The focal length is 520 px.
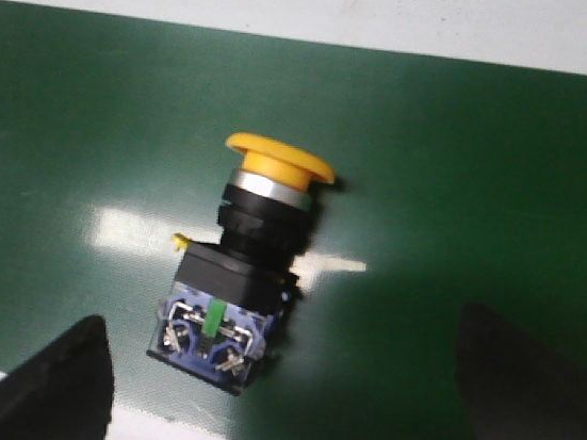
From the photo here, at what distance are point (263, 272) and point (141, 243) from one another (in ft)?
0.21

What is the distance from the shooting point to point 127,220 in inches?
7.97

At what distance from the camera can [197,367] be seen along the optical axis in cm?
16.0

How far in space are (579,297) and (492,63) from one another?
0.287ft

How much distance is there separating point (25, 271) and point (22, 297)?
0.01m

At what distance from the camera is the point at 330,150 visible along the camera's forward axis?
0.640ft

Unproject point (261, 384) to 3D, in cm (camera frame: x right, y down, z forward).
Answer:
(-1.1, 5.8, 18.7)

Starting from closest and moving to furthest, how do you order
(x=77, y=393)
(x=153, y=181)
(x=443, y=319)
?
1. (x=77, y=393)
2. (x=443, y=319)
3. (x=153, y=181)

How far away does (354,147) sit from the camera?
19.4 centimetres

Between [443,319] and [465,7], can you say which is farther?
[465,7]

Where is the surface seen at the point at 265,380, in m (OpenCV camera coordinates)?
(-0.010, 0.057, 0.187)

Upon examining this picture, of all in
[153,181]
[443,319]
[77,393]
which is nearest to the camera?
[77,393]

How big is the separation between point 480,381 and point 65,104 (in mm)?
187

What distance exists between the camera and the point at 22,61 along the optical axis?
0.22 meters

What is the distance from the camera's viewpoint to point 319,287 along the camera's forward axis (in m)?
0.19

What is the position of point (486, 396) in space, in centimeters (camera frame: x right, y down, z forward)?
(3.8, 3.5, 10.5)

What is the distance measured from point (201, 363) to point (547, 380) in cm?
10.3

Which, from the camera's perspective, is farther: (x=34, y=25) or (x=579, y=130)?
(x=34, y=25)

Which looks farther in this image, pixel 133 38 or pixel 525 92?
pixel 133 38

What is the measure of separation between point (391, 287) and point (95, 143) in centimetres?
12.9

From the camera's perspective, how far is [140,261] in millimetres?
199

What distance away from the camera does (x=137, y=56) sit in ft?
0.70

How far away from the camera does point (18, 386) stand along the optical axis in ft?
0.28
